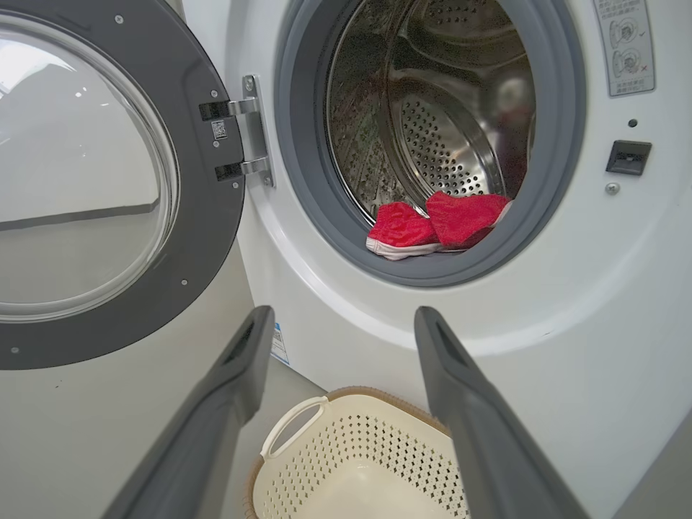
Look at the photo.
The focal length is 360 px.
the point at (112,24) compared to the open washing machine door at pixel (204,238), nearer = point at (112,24)
the point at (163,126) observed depth (cm) = 38.1
distance from camera to the point at (269,77) (cm) = 41.6
depth reading for the point at (197,68) (cm) = 38.8
dist the open washing machine door at pixel (204,238) to the point at (197,68) (cm) = 20.1
